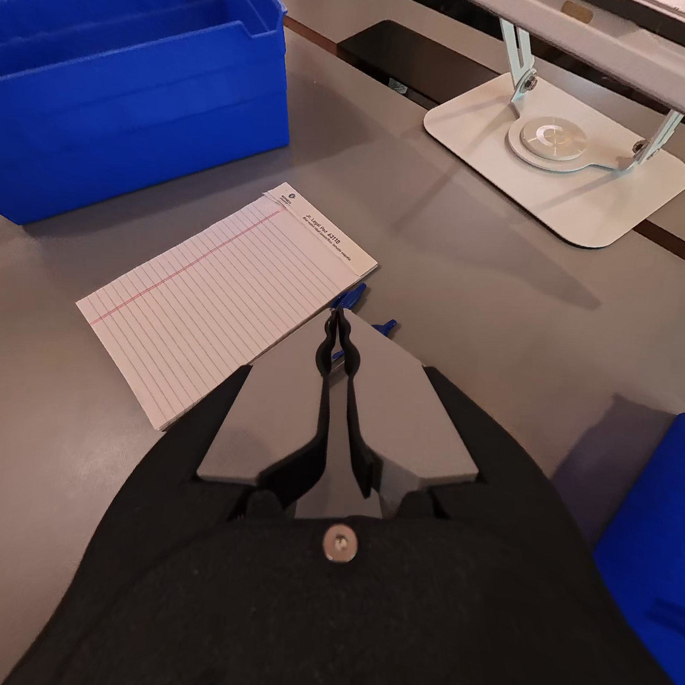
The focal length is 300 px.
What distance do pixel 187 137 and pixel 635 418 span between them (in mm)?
411

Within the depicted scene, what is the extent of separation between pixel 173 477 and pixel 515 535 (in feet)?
0.225

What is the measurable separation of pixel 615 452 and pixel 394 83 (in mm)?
437

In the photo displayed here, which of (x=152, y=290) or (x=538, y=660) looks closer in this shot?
(x=538, y=660)

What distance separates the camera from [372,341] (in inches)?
4.27

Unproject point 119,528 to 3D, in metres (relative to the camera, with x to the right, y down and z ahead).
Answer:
(-0.041, 0.034, 0.055)

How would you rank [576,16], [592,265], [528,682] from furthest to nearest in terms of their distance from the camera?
[592,265]
[576,16]
[528,682]

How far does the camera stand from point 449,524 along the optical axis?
5.3 centimetres

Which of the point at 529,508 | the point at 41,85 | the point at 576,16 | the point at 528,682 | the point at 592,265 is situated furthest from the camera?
the point at 592,265

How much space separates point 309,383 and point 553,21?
0.247 metres

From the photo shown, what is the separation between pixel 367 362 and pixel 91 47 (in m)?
0.482

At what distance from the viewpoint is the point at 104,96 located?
211mm

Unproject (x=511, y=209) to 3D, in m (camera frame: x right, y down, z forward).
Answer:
(0.156, -0.123, 0.276)

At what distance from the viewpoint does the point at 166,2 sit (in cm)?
31.4

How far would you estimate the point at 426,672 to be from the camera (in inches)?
1.50

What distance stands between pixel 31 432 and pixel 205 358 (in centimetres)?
12.0

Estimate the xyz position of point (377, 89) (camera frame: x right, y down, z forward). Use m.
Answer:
(0.041, -0.297, 0.346)

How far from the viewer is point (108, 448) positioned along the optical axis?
0.194m

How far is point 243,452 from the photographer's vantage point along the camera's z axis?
69 mm

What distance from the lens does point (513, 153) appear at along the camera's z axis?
29.9cm

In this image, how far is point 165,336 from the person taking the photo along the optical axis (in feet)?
0.735

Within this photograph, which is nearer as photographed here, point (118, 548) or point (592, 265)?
point (118, 548)

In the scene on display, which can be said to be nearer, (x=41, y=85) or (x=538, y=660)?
(x=538, y=660)
